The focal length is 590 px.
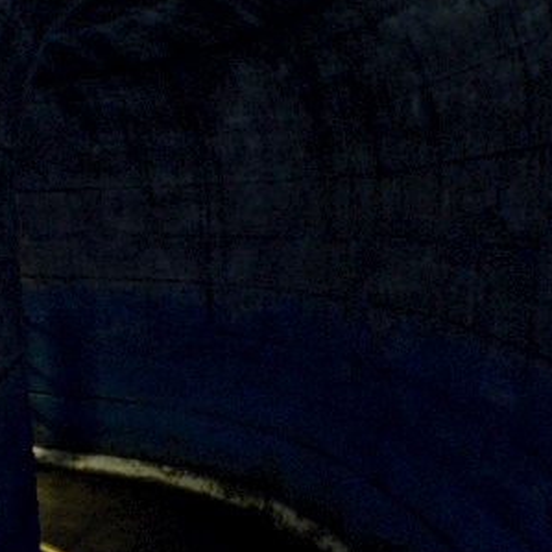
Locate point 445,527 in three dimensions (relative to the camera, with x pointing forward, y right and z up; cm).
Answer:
(266, 76, -115)

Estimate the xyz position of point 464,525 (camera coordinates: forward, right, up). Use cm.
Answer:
(251, 79, -107)

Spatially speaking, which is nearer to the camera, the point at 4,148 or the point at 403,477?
the point at 4,148

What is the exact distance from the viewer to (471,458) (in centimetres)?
247

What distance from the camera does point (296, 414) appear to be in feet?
12.4

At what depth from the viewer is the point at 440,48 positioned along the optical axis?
2.47 meters

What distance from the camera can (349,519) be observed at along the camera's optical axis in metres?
3.43

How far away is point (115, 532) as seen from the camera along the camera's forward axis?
3675 mm

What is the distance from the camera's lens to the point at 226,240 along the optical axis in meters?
4.04

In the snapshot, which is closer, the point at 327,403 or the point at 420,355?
the point at 420,355

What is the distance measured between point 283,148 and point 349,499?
6.93 ft

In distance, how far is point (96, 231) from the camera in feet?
14.6

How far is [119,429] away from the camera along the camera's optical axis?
4564mm

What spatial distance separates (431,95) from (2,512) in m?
2.28

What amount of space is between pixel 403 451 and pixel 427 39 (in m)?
1.87

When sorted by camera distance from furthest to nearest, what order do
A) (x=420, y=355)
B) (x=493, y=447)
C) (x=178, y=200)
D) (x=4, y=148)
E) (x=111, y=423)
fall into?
(x=111, y=423)
(x=178, y=200)
(x=420, y=355)
(x=493, y=447)
(x=4, y=148)

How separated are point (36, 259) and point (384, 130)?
294 centimetres

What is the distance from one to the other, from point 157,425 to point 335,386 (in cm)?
167

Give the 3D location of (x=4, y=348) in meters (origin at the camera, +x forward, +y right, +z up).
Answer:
(1.71, -0.83, -0.22)

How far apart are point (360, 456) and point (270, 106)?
208 cm

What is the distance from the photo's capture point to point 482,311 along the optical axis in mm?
2417

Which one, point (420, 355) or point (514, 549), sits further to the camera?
point (420, 355)

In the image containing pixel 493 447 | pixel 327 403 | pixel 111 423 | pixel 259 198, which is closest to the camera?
pixel 493 447
